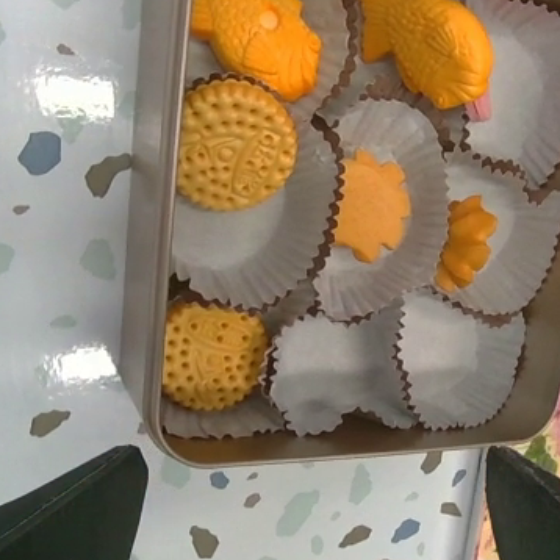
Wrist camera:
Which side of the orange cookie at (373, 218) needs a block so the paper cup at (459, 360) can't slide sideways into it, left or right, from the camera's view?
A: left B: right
B
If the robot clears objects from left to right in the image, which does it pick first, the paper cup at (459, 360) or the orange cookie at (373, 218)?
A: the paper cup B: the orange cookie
B
